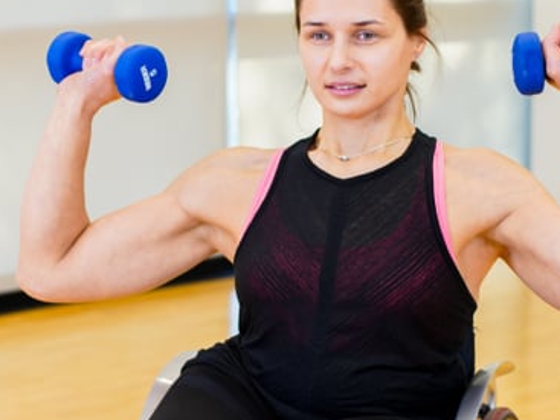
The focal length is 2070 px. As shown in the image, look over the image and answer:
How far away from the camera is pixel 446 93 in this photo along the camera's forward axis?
247 inches

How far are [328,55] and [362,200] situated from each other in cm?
16

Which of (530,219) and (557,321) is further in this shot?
(557,321)

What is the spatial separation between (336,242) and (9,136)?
3056 millimetres

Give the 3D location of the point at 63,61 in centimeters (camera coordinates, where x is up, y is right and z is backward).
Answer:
(16, -24, -230)

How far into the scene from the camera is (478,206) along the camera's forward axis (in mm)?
2220

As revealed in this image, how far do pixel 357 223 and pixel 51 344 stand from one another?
2775mm

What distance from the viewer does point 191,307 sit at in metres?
5.33

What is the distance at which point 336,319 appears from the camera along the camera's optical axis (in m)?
2.20

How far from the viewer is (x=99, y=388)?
14.6 ft

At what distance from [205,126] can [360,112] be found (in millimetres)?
3388

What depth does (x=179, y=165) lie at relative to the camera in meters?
5.59

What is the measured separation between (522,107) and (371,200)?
4318 millimetres

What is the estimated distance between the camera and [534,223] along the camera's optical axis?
2211mm

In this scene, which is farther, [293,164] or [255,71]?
[255,71]

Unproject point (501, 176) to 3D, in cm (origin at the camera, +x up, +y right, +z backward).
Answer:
(4, 24, -223)

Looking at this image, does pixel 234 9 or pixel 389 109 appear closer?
pixel 389 109

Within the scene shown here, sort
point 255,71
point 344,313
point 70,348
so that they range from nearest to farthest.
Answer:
point 344,313, point 70,348, point 255,71

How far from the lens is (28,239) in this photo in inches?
91.1

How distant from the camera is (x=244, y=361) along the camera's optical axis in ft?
7.51

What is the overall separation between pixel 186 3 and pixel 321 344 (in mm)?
3404

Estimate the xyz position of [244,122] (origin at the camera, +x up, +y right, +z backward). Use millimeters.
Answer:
(240, -97, -5722)

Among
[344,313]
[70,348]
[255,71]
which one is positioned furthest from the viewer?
[255,71]
